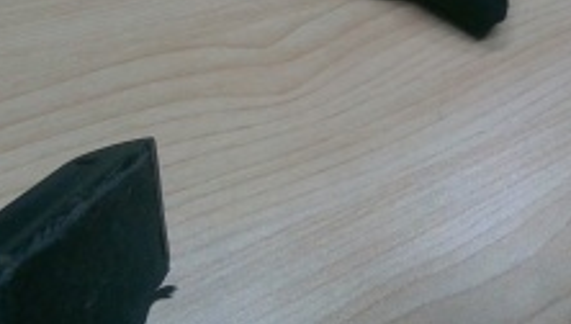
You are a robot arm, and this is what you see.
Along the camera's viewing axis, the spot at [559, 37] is 19 cm out.
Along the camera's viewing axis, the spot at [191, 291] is 14 cm out.
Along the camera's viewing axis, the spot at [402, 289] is 13 cm out.
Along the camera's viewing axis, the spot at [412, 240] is 14 cm out.
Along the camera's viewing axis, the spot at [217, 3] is 21 cm out.
